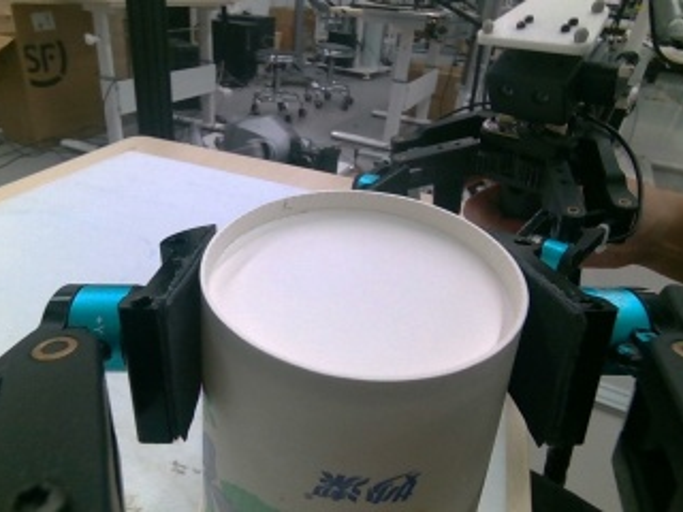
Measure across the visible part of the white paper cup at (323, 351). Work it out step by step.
Physical span ≈ 5.0 cm
Opposite edges: (203, 351), (515, 351)
Span in the image = 515 - 203 = 312 px
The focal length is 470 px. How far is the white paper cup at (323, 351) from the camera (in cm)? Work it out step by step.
Depth = focal length * physical span / span in the image = 470 * 5.0 / 312 = 7.5 cm
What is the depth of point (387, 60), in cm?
479.5
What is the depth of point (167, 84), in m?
1.381
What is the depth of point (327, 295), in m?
0.082
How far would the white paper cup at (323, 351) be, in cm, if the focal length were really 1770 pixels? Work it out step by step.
Depth = focal length * physical span / span in the image = 1770 * 5.0 / 312 = 28.4 cm
